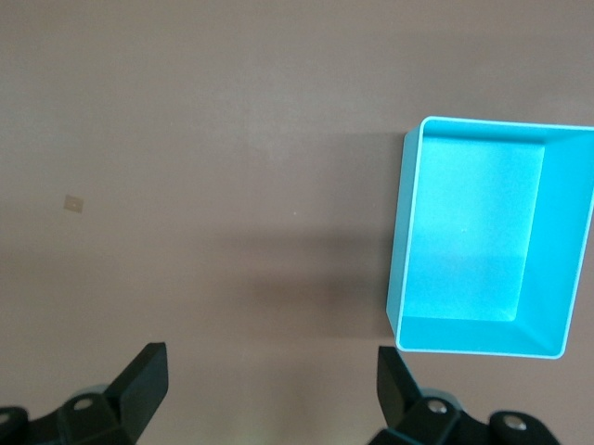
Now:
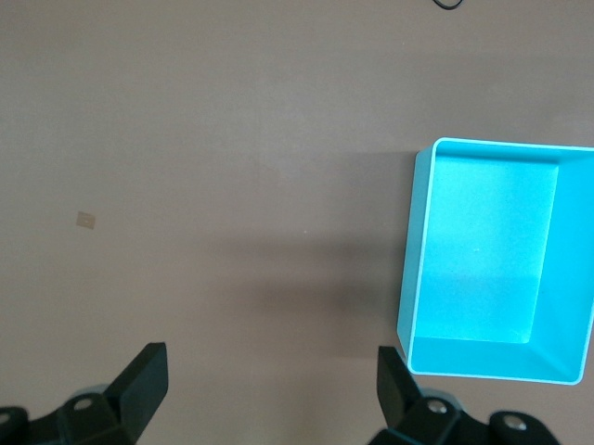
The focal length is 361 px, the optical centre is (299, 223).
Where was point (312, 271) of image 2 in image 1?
[302, 252]
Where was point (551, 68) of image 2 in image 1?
[539, 47]
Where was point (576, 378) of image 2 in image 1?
[559, 352]
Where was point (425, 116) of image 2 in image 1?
[413, 96]
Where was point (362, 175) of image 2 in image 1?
[351, 156]
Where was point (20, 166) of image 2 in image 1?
[3, 150]
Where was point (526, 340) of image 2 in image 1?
[512, 318]
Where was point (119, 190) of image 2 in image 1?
[106, 173]
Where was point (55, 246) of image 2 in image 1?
[42, 231]
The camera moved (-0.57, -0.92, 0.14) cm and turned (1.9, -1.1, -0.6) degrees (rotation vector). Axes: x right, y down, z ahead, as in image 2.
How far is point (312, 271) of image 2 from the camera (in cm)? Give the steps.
In image 1: (302, 252)
Lens distortion: small
With the camera's turn undone = (302, 252) rotated by (-1.9, 1.1, 0.6) degrees = (309, 264)
Parallax in y = 264 - 271 = -7 px, too small to triangulate
Estimated depth ≈ 57.4 cm
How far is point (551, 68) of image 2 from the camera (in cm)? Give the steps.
In image 1: (539, 47)
Lens distortion: small
With the camera's turn undone = (539, 47) rotated by (-1.9, 1.1, 0.6) degrees = (547, 62)
Parallax in y = 62 - 68 = -6 px, too small to triangulate
Estimated depth ≈ 52.6 cm
